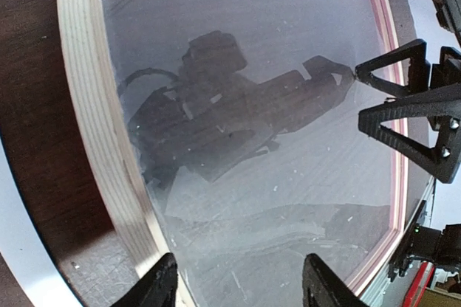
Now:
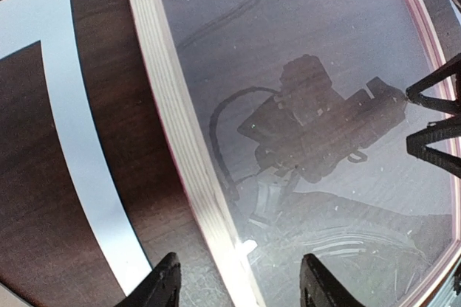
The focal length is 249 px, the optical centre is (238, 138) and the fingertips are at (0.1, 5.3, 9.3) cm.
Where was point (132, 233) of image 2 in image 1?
[24, 210]
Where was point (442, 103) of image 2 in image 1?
[392, 86]
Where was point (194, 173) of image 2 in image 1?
[99, 134]
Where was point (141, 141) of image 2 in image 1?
[39, 88]
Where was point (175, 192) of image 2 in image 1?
[76, 158]
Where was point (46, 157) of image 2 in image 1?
out of view
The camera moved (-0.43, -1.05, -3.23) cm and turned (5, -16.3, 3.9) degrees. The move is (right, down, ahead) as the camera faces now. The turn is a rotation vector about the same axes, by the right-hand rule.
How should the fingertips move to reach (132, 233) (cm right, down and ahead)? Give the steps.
Match in image 1: (24, 210)
Lens distortion: too large to triangulate
Estimated depth ≈ 13.4 cm
Right of the camera ≈ -6.4 cm
Down from the camera ≈ 5.8 cm
From the fingertips = (right, down, depth) − fingertips = (-6.4, 5.8, 13.4) − (0.1, 5.3, 9.3) = (-6.5, 0.5, 4.1) cm
Would closing now pinch that exact spot? no
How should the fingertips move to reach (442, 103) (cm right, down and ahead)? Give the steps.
Match in image 1: (392, 86)
Lens distortion: too large to triangulate
Estimated depth ≈ 19.4 cm
Right of the camera ≈ 20.9 cm
Down from the camera ≈ -3.5 cm
From the fingertips = (right, down, depth) − fingertips = (20.9, -3.5, 19.4) − (0.1, 5.3, 9.3) = (20.8, -8.8, 10.1) cm
Would closing now pinch that exact spot? no
